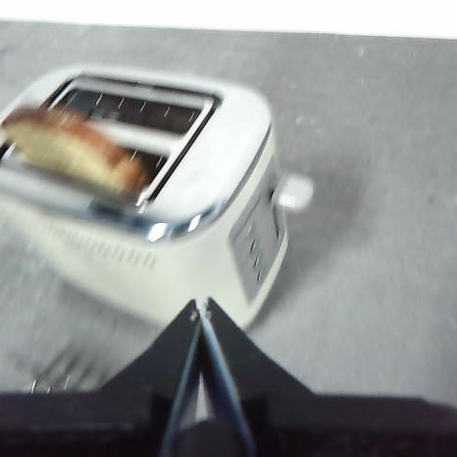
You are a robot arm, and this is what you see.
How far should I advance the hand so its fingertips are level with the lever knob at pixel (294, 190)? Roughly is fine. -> About 8 in along the axis.
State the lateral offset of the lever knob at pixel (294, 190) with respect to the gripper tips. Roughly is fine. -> Approximately 3 in to the right.
